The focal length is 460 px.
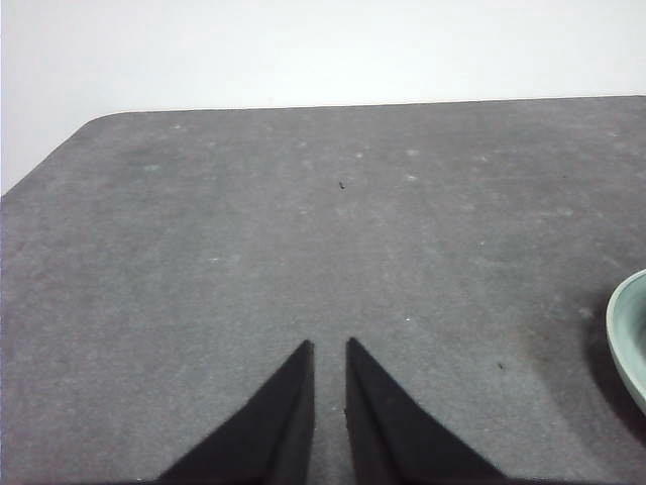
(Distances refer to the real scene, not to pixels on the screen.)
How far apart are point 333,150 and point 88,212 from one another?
277 mm

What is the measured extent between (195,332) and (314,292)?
8.5 centimetres

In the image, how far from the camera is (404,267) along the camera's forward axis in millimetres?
353

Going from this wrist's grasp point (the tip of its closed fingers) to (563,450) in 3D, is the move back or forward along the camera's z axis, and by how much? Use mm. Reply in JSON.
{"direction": "forward", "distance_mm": 101}

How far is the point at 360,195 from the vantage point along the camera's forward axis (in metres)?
0.455

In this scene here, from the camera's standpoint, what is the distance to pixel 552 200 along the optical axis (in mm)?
440

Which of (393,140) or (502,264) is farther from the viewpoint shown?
(393,140)

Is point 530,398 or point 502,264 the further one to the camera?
point 502,264

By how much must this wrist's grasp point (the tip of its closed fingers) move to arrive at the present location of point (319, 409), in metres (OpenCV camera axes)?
(-0.007, 0.059, 0.121)

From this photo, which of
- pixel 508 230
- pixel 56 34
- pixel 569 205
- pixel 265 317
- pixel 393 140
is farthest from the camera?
pixel 56 34

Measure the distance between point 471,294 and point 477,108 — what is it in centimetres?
45.1

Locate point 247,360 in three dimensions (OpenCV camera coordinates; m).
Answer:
(-0.050, 0.070, 0.275)

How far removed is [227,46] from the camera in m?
0.651

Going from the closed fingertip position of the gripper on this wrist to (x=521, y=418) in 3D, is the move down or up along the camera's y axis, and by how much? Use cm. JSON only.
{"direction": "down", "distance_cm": 6.2}

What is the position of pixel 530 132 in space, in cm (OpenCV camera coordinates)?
(25.9, -14.3, 59.7)

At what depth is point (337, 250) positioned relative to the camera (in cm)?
37.3

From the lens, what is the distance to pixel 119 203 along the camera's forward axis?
0.447m

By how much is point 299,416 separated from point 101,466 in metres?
0.178

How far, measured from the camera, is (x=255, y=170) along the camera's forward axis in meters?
0.511

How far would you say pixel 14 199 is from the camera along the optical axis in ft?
1.500

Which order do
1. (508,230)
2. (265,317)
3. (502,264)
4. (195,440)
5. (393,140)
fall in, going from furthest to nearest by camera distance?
(393,140) > (508,230) > (502,264) > (265,317) > (195,440)

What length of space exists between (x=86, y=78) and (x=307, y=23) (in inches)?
12.75

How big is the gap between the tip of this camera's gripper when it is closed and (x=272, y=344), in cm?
17.0

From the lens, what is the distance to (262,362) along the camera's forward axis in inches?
10.77

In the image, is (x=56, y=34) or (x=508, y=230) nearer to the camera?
(x=508, y=230)

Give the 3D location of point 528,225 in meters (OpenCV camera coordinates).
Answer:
(0.173, -0.015, 0.402)
